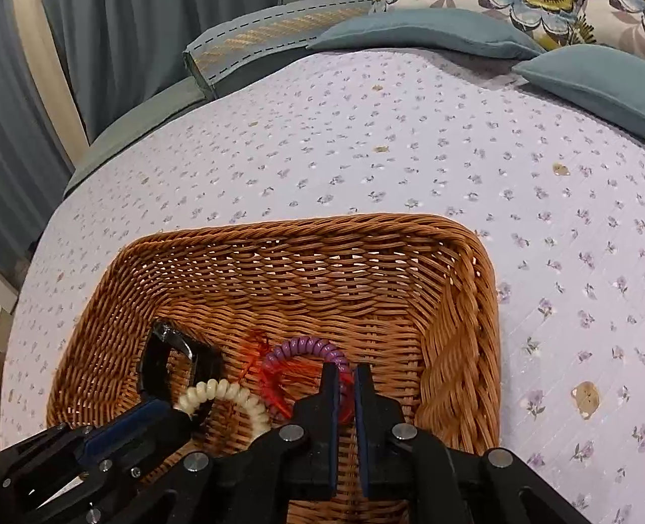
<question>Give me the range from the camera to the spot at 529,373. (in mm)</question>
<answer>142</answer>
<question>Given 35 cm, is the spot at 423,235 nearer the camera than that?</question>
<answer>Yep</answer>
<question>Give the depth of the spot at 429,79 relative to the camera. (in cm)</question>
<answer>46.1</answer>
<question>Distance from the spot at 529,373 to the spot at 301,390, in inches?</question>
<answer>5.3</answer>
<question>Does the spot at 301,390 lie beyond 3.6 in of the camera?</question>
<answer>Yep</answer>
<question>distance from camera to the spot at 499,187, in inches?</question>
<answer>10.6</answer>
